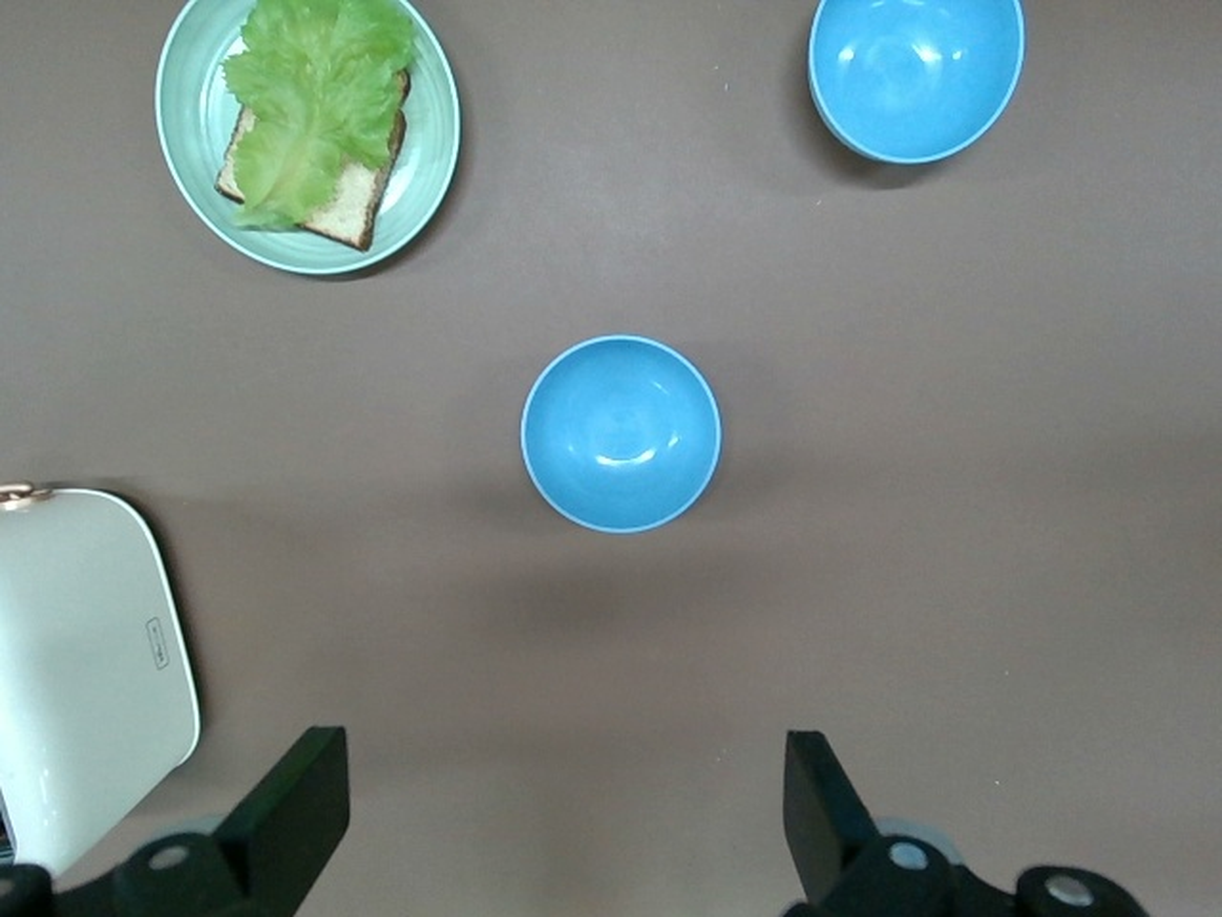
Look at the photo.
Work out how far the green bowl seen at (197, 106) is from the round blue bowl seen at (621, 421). roughly 35.6cm
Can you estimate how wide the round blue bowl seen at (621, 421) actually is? roughly 13.5cm
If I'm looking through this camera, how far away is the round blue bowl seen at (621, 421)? roughly 53.5cm
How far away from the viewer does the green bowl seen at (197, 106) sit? roughly 49.3cm
